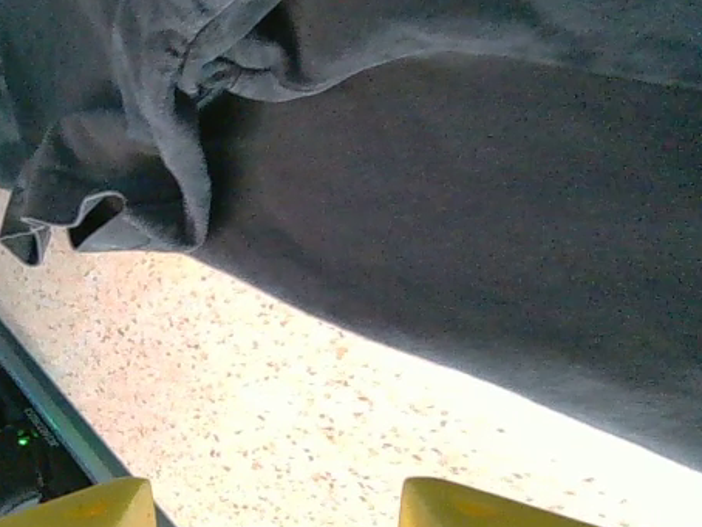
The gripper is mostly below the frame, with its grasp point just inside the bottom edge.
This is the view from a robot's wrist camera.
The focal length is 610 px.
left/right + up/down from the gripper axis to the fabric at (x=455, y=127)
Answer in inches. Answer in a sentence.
In the end effector's frame, pointing the fingers straight at the fabric at (x=455, y=127) calls for a shift of 2.0 in to the right and 1.4 in up.

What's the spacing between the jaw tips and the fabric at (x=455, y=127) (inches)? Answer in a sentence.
Right now, the fabric at (x=455, y=127) is 4.7 in from the gripper tips.

